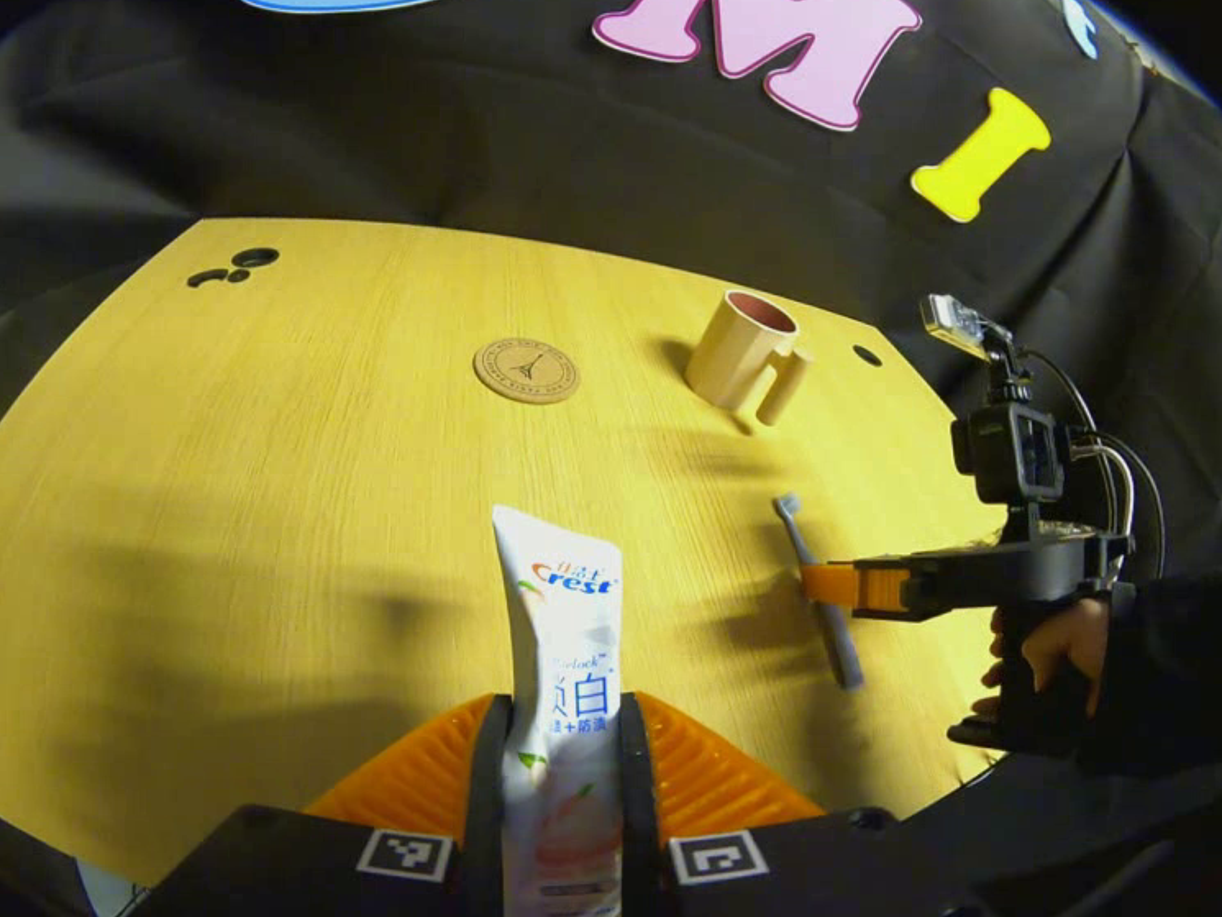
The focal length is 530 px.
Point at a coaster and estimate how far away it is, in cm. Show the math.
Pixel: (524, 368)
Endpoints: (476, 370), (576, 370)
Size in pixels = 576 − 476 = 100 px
Actual size ≈ 8.7 cm
Distance = focal length × actual size ÷ size in pixels = 530 × 8.7 ÷ 100 = 46.1 cm
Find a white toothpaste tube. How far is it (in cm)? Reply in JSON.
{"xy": [560, 565], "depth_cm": 13.9}
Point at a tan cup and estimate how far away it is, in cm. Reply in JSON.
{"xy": [748, 340], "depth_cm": 41.9}
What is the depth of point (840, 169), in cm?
50.0
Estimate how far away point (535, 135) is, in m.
0.469
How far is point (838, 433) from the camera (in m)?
0.504
